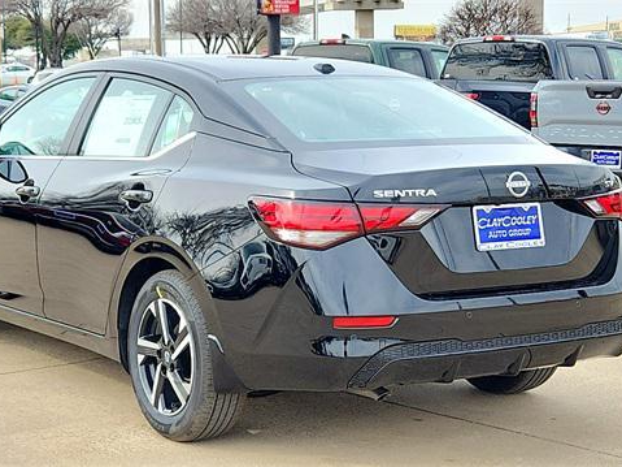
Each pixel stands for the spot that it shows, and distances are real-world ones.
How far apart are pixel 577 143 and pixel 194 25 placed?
46838mm

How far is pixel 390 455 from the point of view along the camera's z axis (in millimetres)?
4831

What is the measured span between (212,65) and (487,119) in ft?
4.16

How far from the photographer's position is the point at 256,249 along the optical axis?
14.6 ft

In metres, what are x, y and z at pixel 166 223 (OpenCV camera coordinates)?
(-0.57, -0.04, 4.86)

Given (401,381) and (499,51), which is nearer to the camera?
(401,381)

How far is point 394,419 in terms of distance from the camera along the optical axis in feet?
17.6

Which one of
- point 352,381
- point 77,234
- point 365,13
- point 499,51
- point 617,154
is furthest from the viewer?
point 365,13

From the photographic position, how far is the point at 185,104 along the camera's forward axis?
5.21m

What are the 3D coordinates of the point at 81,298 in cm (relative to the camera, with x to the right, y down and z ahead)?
(-103, 29, 543)

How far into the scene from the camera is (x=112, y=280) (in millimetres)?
5192

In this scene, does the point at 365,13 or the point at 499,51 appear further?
the point at 365,13

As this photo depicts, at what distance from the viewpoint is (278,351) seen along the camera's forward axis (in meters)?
4.44

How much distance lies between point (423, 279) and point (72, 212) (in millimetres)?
1800

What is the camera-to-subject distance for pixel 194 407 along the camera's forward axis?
187 inches

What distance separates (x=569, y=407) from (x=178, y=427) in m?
1.84

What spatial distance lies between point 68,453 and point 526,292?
74.6 inches

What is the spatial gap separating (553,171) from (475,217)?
1.47ft

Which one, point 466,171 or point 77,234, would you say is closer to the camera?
point 466,171

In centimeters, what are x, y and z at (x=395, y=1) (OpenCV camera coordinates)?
(312, -854, 4530)

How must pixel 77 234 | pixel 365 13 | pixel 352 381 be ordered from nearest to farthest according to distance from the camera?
1. pixel 352 381
2. pixel 77 234
3. pixel 365 13

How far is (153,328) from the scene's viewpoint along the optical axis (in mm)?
5022

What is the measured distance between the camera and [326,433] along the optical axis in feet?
16.8
